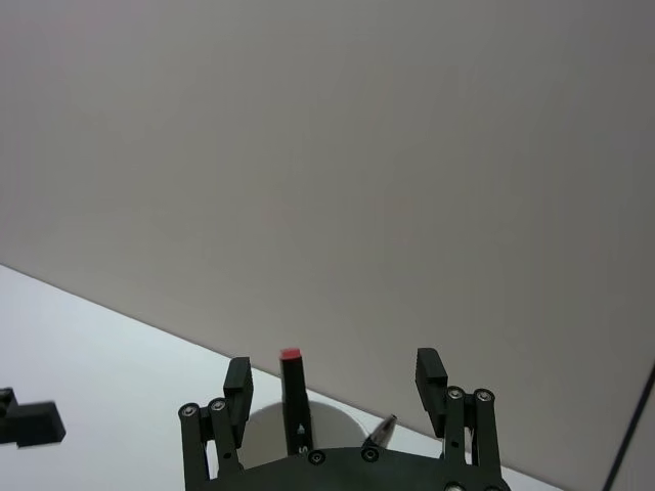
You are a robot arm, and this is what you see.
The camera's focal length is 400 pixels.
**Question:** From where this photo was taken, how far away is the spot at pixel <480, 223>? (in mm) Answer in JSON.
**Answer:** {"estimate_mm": 281}

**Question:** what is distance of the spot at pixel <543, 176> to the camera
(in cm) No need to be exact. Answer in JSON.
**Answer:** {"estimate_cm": 25}

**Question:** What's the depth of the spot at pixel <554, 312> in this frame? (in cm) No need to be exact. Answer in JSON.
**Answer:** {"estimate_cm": 28}

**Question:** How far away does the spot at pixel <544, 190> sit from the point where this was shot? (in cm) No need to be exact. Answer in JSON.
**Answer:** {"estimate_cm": 25}

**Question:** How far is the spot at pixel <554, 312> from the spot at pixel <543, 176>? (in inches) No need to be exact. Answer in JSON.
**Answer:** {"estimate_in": 4}

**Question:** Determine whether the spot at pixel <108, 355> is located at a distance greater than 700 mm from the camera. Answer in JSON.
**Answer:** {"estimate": false}

